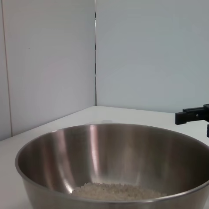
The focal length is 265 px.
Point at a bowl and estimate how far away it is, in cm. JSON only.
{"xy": [103, 152], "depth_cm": 41.1}
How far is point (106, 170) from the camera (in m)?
0.407
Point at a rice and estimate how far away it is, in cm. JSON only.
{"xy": [116, 191], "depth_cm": 38.1}
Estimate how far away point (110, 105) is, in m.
0.957
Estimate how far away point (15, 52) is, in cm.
62.0
